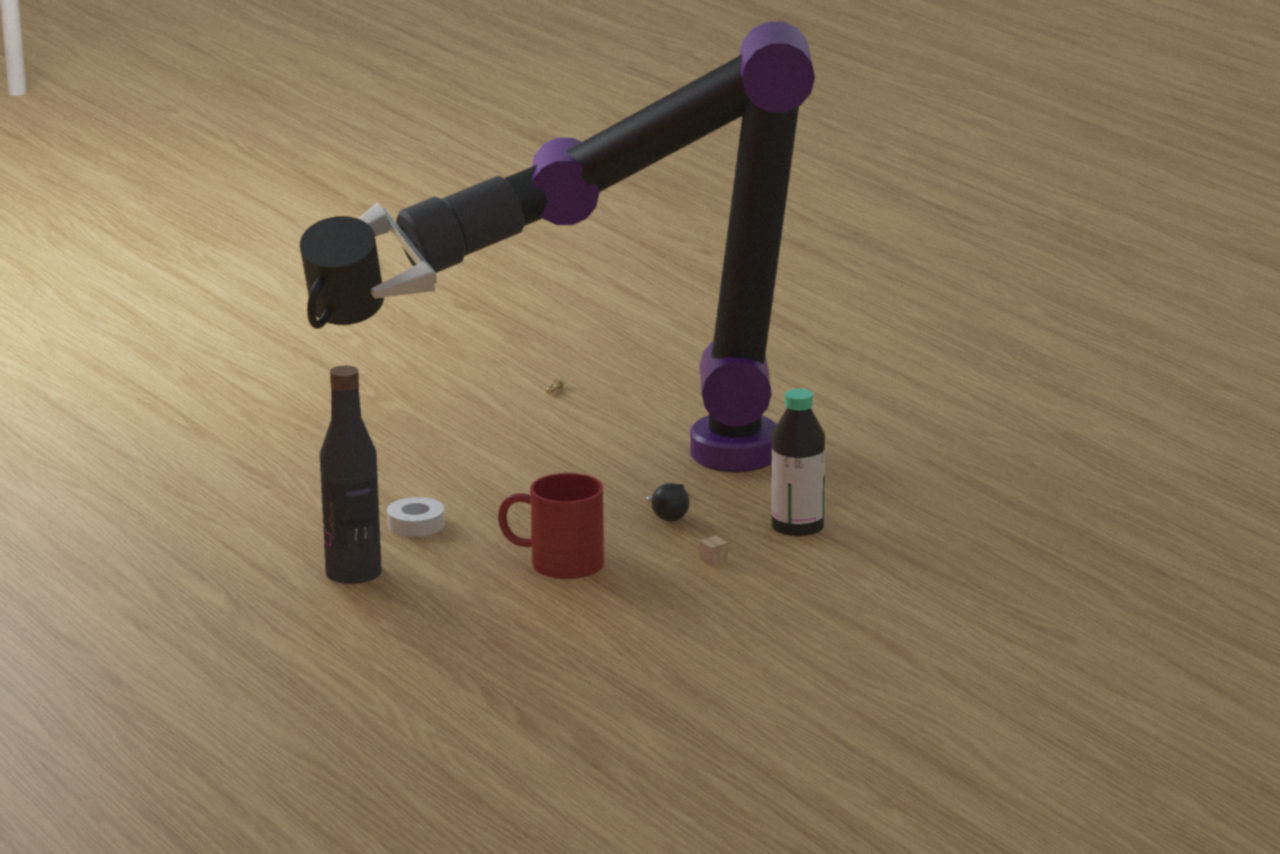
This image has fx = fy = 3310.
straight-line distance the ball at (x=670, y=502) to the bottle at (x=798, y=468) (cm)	15
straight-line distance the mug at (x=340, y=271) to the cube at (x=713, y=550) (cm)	52
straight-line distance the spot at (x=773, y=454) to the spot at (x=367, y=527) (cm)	45
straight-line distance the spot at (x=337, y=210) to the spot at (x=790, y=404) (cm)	122
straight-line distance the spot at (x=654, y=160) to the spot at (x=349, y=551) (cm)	58
